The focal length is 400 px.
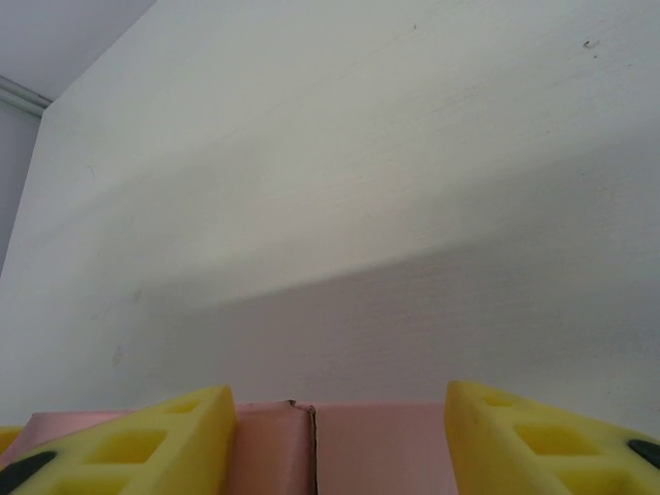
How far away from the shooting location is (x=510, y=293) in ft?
0.534

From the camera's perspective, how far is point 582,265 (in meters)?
0.150

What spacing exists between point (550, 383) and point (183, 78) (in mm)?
398

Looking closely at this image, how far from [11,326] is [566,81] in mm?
604

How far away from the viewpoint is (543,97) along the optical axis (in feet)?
0.579

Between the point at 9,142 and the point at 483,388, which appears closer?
the point at 483,388

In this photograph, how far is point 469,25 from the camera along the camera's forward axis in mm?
210

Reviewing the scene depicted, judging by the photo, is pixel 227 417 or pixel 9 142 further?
pixel 9 142

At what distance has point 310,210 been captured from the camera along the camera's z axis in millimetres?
241

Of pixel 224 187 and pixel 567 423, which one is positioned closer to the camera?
pixel 567 423

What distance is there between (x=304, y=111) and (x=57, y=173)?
455mm

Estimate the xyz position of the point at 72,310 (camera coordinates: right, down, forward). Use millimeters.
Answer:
(-258, 63, 396)

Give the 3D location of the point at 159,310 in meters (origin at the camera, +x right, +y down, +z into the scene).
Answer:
(-0.132, 0.049, 0.306)

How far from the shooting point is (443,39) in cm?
21.8

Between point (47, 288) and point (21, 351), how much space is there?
0.241ft

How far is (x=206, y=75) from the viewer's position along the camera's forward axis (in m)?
0.366

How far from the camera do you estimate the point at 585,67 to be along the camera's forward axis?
16.9cm
